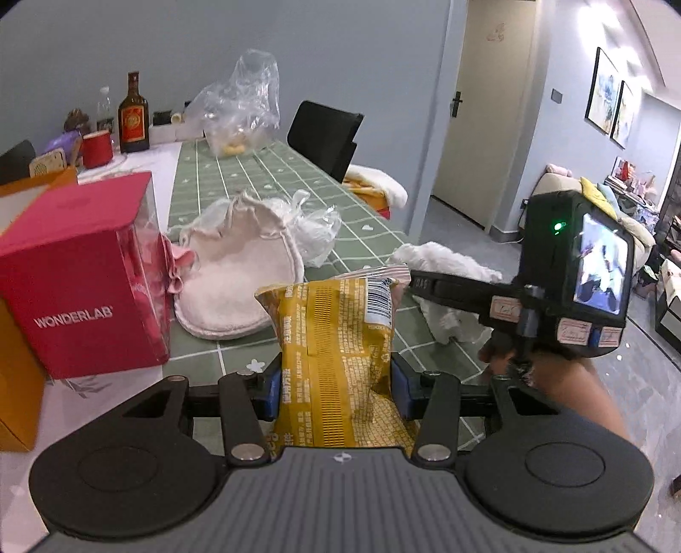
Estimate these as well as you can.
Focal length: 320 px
camera to the surface at (465, 222) distance pls
[A] 2523mm
[B] 1508mm
=> [A]
depth from camera for the surface at (519, 409)
[A] 81mm
[B] 168mm
[C] 19mm
[D] 39mm
=> [A]
Please compute the straight-line distance between the surface at (519, 409) and the surface at (261, 107).
[A] 852mm
[B] 1232mm
[C] 1781mm
[D] 2575mm
=> [A]
i need the depth for the surface at (450, 63)
[A] 1826mm
[B] 767mm
[C] 1183mm
[D] 2817mm
=> [C]
